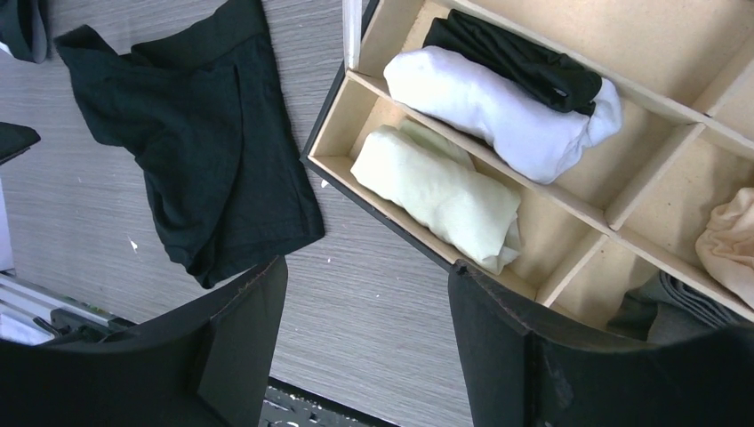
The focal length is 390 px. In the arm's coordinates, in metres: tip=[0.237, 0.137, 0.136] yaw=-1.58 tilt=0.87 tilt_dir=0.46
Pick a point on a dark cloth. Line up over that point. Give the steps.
Dark cloth: pixel (550, 76)
Spot straight below the gripper: (434, 233)
Error right in the image ≈ 0.059 m
Error up in the image ≈ 0.076 m
Image right, in the arm's axes = (cos(yaw), sin(yaw)) = (cos(-1.58), sin(-1.58)) = (-0.009, -1.000)
Image up, in the arm's axes = (-sin(yaw), cos(yaw)) = (1.000, -0.009)
Move = error right × image right + error up × image up = 0.059 × (-0.009, -1.000) + 0.076 × (1.000, -0.009) = (0.075, -0.060) m
Target = tip + move = (0.237, 0.137) + (0.075, -0.060) = (0.312, 0.077) m
Distance to move = √(0.075² + (-0.060)²) = 0.096 m
Lined up to begin with (within 0.02 m)? 0.096 ≥ 0.02, so no
